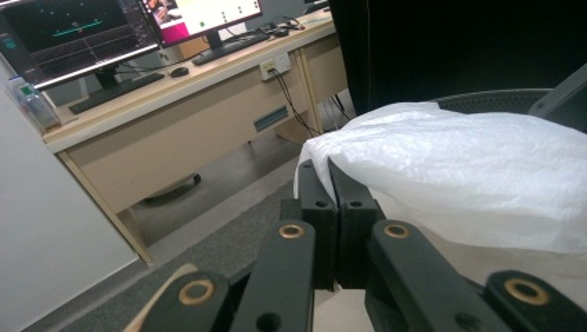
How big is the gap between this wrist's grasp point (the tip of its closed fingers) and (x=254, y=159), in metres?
1.999

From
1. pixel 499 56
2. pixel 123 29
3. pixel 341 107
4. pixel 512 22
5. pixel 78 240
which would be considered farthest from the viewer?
pixel 341 107

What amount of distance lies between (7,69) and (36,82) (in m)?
0.096

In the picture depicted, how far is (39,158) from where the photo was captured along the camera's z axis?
1.088 metres

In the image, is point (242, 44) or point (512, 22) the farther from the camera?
point (242, 44)

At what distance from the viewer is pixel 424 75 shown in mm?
1429

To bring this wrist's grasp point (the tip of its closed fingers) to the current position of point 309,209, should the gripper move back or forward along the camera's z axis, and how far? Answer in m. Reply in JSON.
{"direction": "back", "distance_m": 0.030}

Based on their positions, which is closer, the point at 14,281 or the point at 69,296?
the point at 14,281

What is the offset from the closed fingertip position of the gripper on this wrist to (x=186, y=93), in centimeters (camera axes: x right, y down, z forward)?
(-48.4, -32.6, 119.7)

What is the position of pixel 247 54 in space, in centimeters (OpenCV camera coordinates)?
(-23.4, -54.6, 146.9)

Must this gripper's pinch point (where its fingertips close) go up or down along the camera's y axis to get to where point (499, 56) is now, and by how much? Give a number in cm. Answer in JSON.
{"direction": "up", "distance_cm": 42.4}

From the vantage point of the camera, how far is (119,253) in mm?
1371

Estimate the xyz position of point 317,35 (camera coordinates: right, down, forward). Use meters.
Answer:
(0.122, -0.700, 1.602)

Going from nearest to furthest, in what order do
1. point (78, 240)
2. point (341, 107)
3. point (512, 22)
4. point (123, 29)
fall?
point (512, 22) → point (78, 240) → point (123, 29) → point (341, 107)

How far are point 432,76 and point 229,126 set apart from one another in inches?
39.48

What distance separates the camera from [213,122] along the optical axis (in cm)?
146.0

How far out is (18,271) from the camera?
1161mm

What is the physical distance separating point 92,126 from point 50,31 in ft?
1.730

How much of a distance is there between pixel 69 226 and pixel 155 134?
0.500 m

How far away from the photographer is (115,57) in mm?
1455

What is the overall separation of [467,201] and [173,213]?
73.68 inches

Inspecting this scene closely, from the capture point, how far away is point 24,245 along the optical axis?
1146mm

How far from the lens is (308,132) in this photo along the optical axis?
6.257 ft

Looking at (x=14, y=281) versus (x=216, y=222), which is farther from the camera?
(x=216, y=222)

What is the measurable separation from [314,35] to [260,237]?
1.082 meters

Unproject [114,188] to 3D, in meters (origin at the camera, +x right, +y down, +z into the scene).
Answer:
(-0.786, 0.099, 1.300)

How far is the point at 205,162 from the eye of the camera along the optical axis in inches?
59.43
